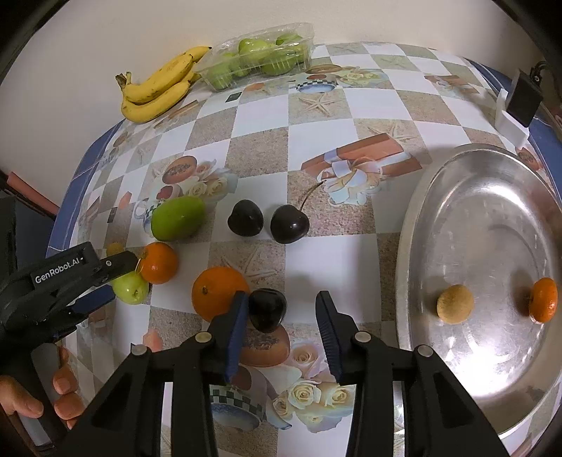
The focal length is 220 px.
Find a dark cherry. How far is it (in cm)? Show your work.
Position in the image: (289, 226)
Edges: (280, 206), (297, 240)
Apparent span = sqrt((297 - 280)**2 + (240 - 206)**2) = 38 px
True span ~ 2.6 cm
Distance from the camera = focal length * true span / apparent span = 220 * 2.6 / 38 = 15.1 cm
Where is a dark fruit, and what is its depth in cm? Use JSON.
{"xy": [266, 303], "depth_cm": 12.2}
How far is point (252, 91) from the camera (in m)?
0.242
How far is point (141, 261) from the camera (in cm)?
15.3
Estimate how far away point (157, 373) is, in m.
0.059
